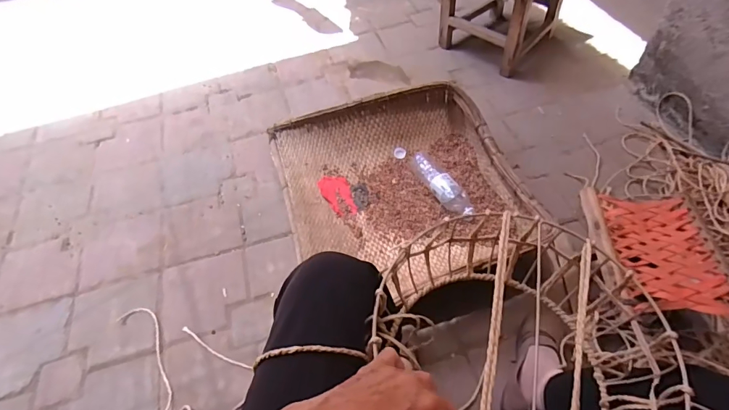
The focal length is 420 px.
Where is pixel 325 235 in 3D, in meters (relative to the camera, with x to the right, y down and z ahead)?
(-0.094, 0.073, 1.026)

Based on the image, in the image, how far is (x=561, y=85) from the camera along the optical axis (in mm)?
1417

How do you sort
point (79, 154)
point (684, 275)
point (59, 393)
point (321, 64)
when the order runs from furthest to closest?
point (321, 64), point (79, 154), point (59, 393), point (684, 275)

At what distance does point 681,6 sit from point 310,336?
1.328m

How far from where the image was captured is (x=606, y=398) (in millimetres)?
472

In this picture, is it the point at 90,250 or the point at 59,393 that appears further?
the point at 90,250

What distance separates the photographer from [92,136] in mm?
1403

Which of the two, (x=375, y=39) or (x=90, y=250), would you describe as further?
(x=375, y=39)

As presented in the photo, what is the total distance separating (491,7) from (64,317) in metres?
1.703

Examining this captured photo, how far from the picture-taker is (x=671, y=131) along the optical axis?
1237 millimetres

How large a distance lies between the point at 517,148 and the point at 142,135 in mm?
1184

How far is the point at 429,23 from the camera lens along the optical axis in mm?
1698

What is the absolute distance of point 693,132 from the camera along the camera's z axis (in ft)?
3.921

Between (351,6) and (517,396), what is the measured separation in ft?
5.387

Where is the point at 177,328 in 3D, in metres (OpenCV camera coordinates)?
(-0.412, 0.273, 0.931)

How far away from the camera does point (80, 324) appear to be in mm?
951

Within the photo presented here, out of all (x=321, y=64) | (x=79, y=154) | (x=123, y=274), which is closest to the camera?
(x=123, y=274)

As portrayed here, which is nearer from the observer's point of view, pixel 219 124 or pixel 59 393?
pixel 59 393

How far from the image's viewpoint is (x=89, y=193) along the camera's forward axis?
1235mm

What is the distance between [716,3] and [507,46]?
1.703ft

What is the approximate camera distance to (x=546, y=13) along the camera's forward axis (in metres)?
1.503

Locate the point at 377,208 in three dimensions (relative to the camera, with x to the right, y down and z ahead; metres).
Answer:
(0.035, 0.008, 1.093)

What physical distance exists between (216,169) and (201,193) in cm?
9.5
